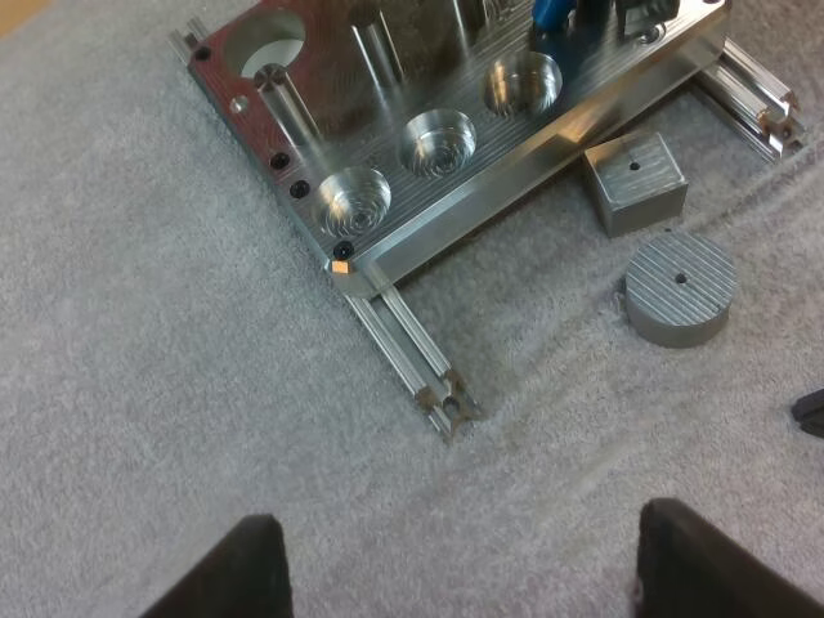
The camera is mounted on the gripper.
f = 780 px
Give me a length estimate for the cylinder at (278, 93). I need it in inches.
Answer: about 1.8 in
Judging by the image, how wide do you think the cylinder at (278, 93) is in inches?
Answer: about 0.6 in
